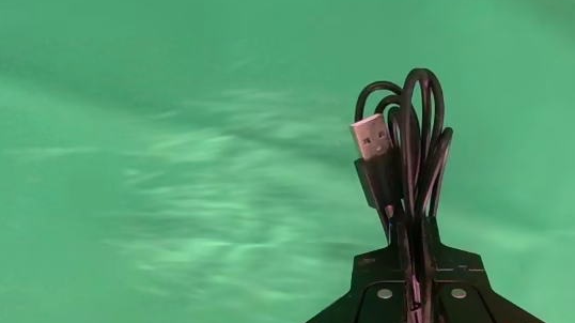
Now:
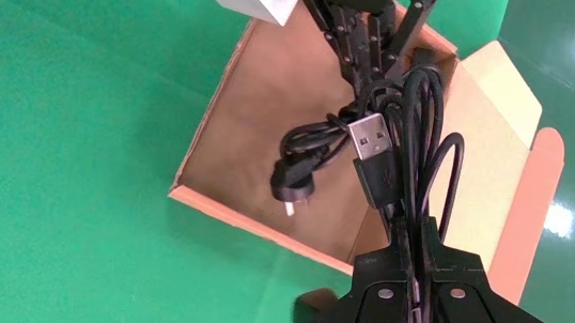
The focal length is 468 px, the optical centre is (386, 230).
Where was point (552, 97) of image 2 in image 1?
out of view
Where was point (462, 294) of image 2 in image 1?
on the gripper
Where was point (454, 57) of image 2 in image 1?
out of view
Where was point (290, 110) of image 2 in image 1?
out of view
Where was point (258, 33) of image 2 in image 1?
out of view
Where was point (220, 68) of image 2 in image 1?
out of view
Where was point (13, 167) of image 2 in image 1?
out of view
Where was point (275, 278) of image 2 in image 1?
out of view
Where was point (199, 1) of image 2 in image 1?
out of view
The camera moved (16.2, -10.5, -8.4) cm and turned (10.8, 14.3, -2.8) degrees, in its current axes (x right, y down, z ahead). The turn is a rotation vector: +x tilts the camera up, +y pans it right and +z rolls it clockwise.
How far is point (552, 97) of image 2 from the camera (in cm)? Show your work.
Match in image 1: out of view, so can't triangulate
Estimated depth: about 67.2 cm
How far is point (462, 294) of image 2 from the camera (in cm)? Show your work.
Match in image 1: it moves with the camera, so can't triangulate
Estimated depth: about 11.6 cm
